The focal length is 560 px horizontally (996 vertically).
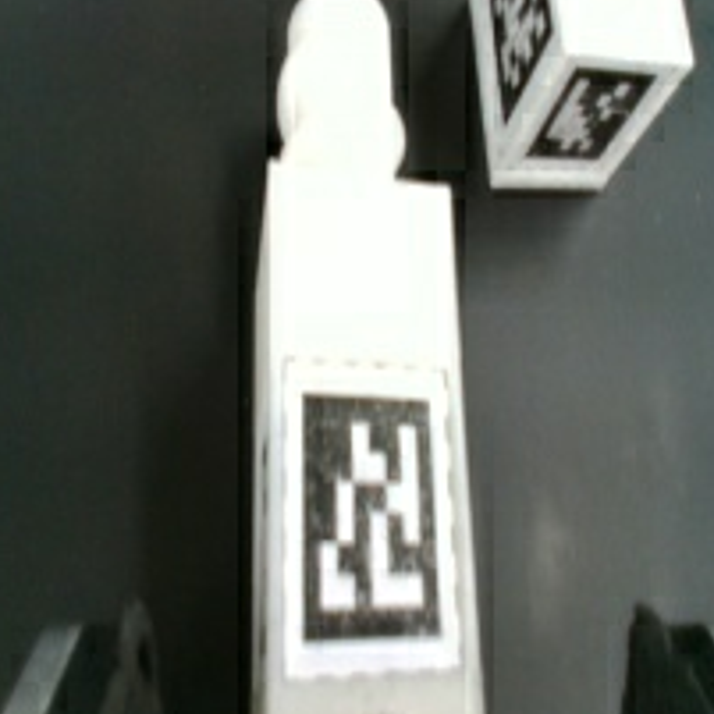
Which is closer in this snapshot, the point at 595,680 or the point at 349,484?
the point at 349,484

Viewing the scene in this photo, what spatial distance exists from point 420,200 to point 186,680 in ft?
0.199

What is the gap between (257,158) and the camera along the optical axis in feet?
0.389

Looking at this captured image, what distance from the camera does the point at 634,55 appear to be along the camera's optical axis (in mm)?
109

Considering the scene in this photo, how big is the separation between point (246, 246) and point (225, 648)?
0.044 metres

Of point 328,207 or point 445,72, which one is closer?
point 328,207

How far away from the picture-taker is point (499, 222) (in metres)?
0.130

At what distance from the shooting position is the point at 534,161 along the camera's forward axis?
12.8 cm

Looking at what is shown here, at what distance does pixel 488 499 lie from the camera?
4.59 inches

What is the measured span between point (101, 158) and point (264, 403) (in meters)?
0.051

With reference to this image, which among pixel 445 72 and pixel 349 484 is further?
pixel 445 72

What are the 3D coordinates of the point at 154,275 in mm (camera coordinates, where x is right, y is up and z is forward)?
(-39, 9, 109)

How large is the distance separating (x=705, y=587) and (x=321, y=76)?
104 millimetres

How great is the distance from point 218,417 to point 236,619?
0.021m

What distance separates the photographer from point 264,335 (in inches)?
3.48

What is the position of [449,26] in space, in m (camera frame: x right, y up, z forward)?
(0.023, 0.045, 0.138)

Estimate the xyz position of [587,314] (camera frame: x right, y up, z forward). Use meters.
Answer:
(0.054, 0.006, 0.131)

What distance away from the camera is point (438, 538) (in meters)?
0.081

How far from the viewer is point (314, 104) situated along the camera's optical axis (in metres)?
0.098

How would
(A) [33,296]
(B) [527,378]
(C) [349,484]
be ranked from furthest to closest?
(B) [527,378], (A) [33,296], (C) [349,484]

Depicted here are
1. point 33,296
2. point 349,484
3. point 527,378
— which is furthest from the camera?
point 527,378

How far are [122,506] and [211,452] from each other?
0.052 ft

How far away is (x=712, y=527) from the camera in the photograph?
0.421 ft
